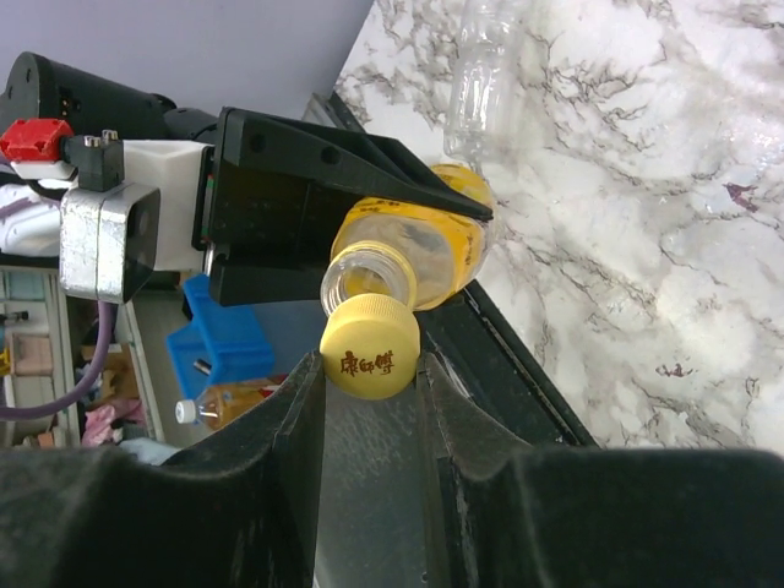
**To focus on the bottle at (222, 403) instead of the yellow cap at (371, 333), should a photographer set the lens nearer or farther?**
farther

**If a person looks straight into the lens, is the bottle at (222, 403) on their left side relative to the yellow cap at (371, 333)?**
no

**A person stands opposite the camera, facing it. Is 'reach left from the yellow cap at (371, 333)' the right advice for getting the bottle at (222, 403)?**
no

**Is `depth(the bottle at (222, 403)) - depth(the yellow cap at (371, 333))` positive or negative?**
positive

